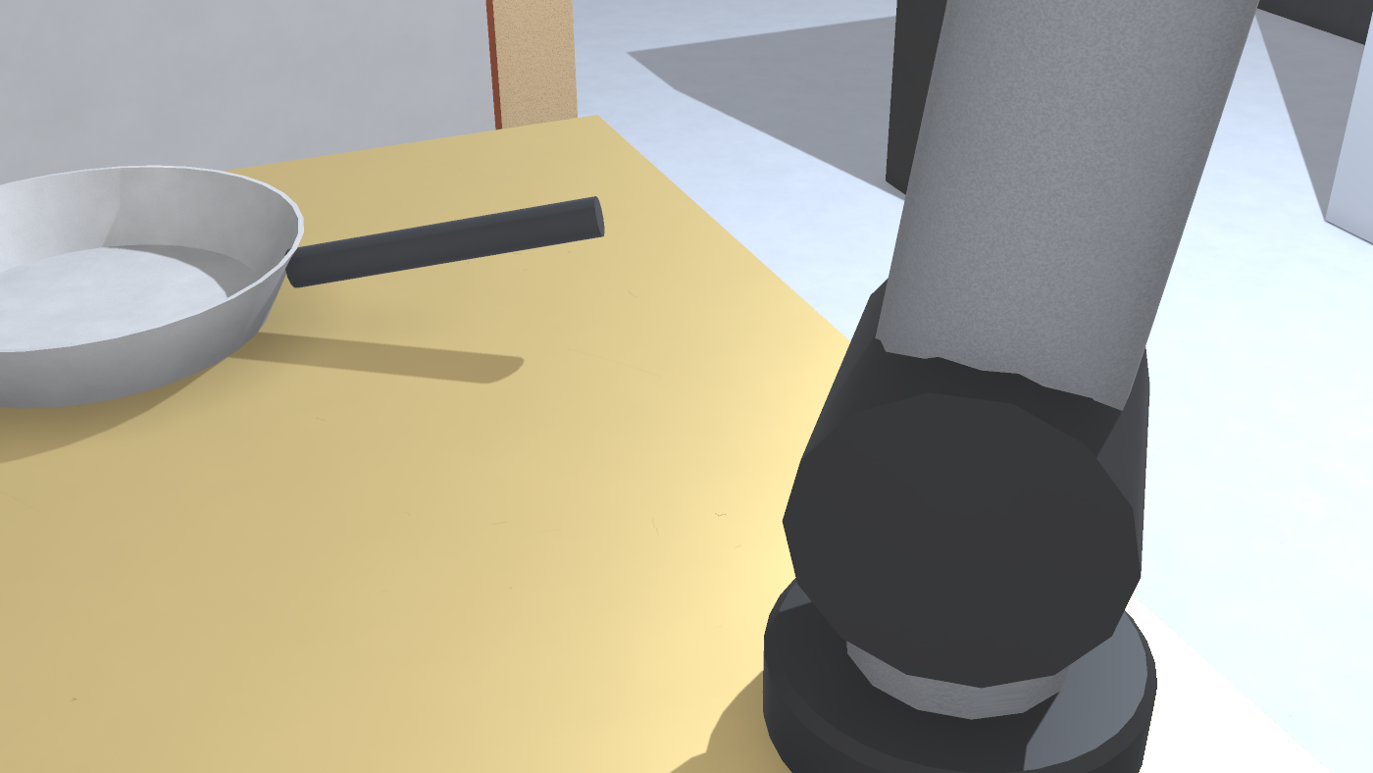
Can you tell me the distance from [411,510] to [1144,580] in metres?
1.292

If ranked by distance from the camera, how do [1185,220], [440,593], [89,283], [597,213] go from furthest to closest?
1. [89,283]
2. [597,213]
3. [440,593]
4. [1185,220]

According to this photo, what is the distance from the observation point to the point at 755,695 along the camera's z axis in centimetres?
54.6

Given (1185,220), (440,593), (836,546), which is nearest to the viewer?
(1185,220)

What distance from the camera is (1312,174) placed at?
2.850 meters

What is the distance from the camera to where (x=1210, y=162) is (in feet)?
9.539

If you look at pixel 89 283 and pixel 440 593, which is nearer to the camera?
pixel 440 593

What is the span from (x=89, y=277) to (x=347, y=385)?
0.214 meters

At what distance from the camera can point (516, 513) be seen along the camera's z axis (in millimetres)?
650

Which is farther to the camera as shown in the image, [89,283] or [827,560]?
[89,283]

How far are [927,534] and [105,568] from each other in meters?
0.369

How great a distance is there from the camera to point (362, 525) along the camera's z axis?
0.643 m

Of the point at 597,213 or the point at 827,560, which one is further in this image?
the point at 597,213

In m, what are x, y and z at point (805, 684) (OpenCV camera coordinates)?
(0.041, 0.102, 0.500)

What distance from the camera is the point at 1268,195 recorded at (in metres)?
2.758

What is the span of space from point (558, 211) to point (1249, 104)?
281.3 centimetres

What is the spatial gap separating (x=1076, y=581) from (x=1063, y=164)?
12.3cm

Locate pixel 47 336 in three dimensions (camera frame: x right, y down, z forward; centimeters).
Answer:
(-34.6, -2.7, 79.1)

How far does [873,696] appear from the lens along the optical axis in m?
0.494

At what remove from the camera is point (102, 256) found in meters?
0.880

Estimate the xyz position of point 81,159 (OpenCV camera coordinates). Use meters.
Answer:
(-0.538, -0.202, 1.297)

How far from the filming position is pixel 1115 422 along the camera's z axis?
1.416 feet

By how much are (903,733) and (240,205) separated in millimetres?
568
